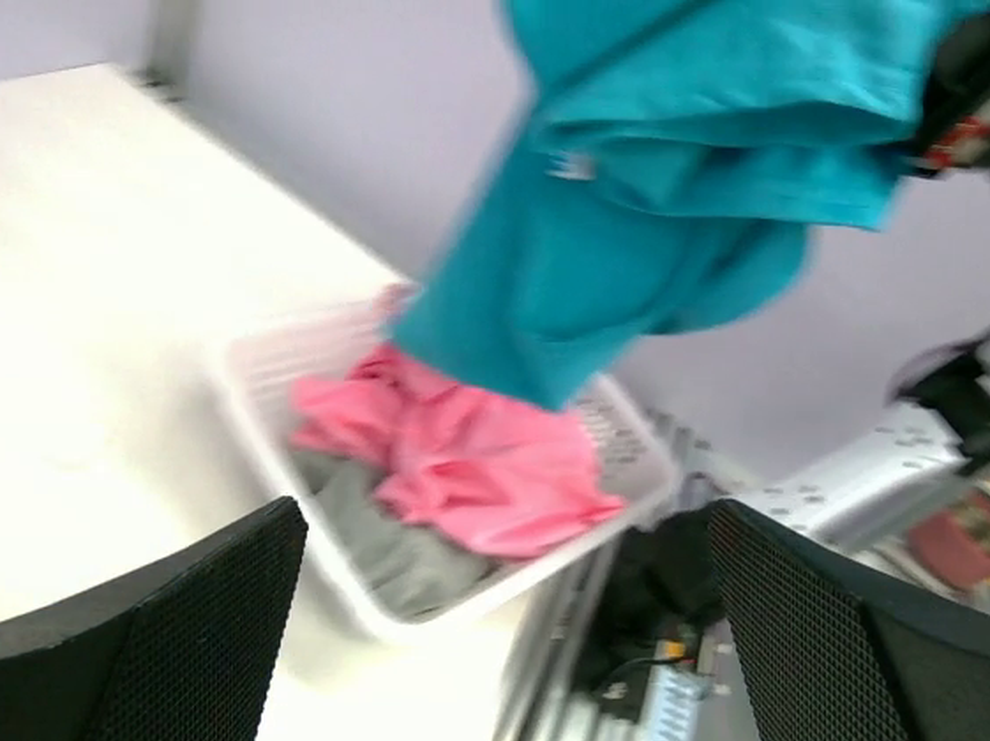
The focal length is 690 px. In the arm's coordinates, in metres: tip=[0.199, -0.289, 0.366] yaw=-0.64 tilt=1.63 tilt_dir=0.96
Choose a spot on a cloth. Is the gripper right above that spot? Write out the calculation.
Cloth: at (487, 468)
Where the gripper would land: below the image
Offset right in the image ~ 0.103 m
Offset up in the image ~ 0.237 m
Image right, in the arm's axes = (cos(yaw), sin(yaw)) = (cos(-0.64), sin(-0.64)) = (0.802, -0.597)
Image up, in the arm's axes = (-sin(yaw), cos(yaw)) = (0.597, 0.802)
Move = offset right * image right + offset up * image up = 0.103 * (0.802, -0.597) + 0.237 * (0.597, 0.802) = (0.224, 0.129) m
New position = tip + move = (0.199, -0.289) + (0.224, 0.129) = (0.423, -0.160) m
Length of the move = sqrt(0.224**2 + 0.129**2) = 0.258 m
Lined up (within 0.02 m)? 0.258 >= 0.02, so no
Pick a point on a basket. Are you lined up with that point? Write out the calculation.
Basket: at (253, 369)
Where the gripper would land: below the image
Offset right in the image ~ -0.071 m
Offset up in the image ~ 0.293 m
Image right, in the arm's axes = (cos(yaw), sin(yaw)) = (cos(-0.64), sin(-0.64)) = (0.802, -0.597)
Image up, in the arm's axes = (-sin(yaw), cos(yaw)) = (0.597, 0.802)
Move = offset right * image right + offset up * image up = -0.071 * (0.802, -0.597) + 0.293 * (0.597, 0.802) = (0.118, 0.277) m
New position = tip + move = (0.199, -0.289) + (0.118, 0.277) = (0.317, -0.012) m
Length of the move = sqrt(0.118**2 + 0.277**2) = 0.301 m
Lined up (within 0.02 m)? 0.301 >= 0.02, so no
